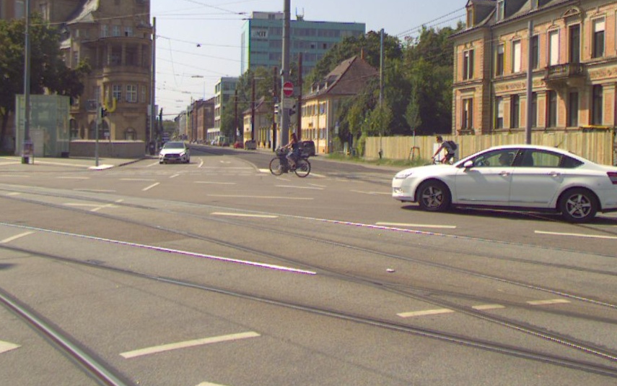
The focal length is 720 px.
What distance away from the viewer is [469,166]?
14957 mm

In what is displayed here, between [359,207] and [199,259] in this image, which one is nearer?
[199,259]

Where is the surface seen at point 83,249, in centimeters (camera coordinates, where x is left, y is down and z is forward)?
(296, 72, 928)

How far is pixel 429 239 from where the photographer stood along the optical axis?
1097cm

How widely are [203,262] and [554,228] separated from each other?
6.70 metres

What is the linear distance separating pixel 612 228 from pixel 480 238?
3.08 metres

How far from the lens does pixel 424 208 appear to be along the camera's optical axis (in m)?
15.2

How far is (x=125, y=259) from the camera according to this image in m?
8.62

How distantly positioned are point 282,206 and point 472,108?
50.9 metres

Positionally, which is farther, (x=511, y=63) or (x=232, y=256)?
(x=511, y=63)

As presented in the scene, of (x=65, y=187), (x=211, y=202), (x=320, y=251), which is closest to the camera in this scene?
(x=320, y=251)

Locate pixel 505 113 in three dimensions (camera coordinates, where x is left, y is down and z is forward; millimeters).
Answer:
(-15989, -6336, 59441)

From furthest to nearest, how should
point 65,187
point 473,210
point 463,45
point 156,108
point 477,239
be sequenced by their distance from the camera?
point 156,108, point 463,45, point 65,187, point 473,210, point 477,239

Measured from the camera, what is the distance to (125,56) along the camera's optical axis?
76.8 metres

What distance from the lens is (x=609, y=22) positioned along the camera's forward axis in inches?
1812

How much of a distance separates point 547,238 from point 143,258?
6.36 m

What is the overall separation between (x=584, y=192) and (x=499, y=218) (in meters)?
1.83

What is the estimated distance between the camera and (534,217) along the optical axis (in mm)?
14511

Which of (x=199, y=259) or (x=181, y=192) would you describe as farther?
(x=181, y=192)

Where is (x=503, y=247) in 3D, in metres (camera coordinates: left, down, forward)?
(-2.66, 0.71, 10.11)

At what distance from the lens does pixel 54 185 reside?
69.0 ft

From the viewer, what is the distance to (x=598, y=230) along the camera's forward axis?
12.3 metres

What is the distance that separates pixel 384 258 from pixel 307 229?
2.91 meters
